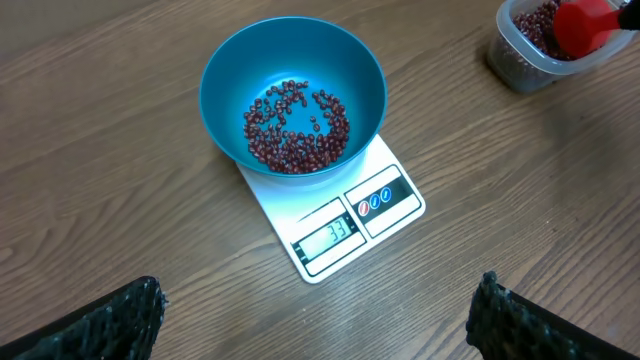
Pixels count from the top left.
**What's the sideways correction so the jaws line up with the blue bowl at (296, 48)? Measure in cm. Just the number. Count right as positive.**
-2.6

**lateral delta fingertips to the white scale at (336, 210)
Measure in cm. Just the number. Use signs: + is right.**
1.6

**Give me the in-plane correction for aiming the gripper at the scoop at (585, 19). Measure in cm. Just the number. Positive means right and down.**
[28.5, -7.5]

**From the hand camera, give the blue bowl's vertical offset from the gripper centerline. Measure in cm. Just the number. Count down as positive.**
-4.7

